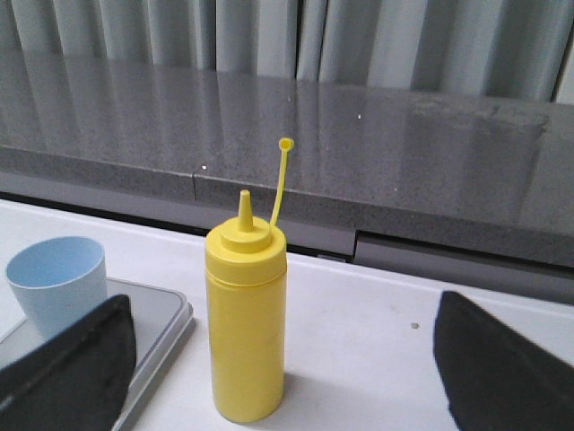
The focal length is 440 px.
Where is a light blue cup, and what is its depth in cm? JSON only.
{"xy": [56, 276], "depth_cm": 39.4}
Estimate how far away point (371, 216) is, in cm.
53.9
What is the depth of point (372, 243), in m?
0.576
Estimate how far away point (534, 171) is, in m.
0.636
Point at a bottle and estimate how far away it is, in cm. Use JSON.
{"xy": [246, 247], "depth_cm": 31.0}
